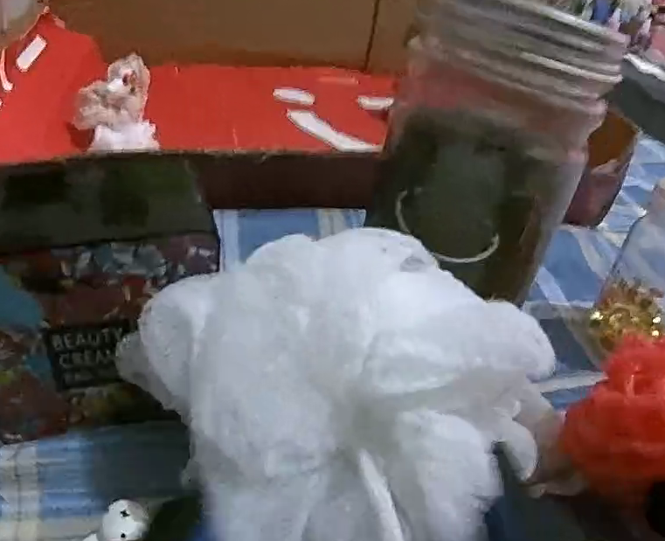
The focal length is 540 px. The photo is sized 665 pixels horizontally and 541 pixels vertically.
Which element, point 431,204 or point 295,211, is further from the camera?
point 295,211

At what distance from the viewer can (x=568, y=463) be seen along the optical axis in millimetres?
135

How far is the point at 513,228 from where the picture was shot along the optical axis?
0.436ft

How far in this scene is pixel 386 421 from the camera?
90mm

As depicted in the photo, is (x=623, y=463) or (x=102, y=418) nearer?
(x=623, y=463)

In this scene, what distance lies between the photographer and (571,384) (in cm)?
18.9

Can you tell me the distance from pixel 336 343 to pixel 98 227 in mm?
62

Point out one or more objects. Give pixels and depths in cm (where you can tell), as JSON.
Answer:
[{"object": "white bath pouf", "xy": [342, 378], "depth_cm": 9.0}, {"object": "small white plush", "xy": [114, 530]}, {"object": "black printed box", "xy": [71, 316], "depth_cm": 11.5}]

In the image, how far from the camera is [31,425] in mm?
129

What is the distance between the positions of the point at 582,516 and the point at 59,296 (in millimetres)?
159

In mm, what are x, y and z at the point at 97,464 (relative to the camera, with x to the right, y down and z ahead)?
(-64, 51, 128)

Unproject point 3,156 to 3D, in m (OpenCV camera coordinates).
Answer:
(-0.159, -0.058, 0.221)

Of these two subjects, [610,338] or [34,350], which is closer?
[34,350]

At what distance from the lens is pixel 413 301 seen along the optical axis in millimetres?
96

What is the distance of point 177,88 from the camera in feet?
1.232

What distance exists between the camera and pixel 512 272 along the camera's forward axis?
0.468 ft

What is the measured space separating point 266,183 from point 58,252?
4.99 inches

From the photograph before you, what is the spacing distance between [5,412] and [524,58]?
0.157 metres
